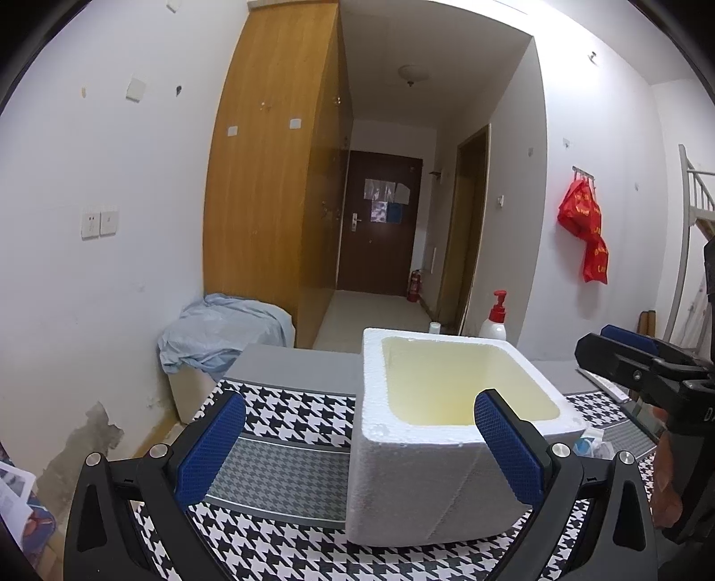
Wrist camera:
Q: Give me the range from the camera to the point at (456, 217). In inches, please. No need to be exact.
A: 103 in.
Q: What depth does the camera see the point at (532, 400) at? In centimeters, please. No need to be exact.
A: 21 cm.
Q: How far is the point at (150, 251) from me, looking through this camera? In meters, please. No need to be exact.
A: 0.90 m.
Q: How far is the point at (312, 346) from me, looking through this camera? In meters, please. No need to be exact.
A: 2.14 m.
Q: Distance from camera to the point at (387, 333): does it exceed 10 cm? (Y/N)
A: Y.
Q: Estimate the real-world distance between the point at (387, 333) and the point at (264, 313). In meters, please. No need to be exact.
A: 1.16 m.
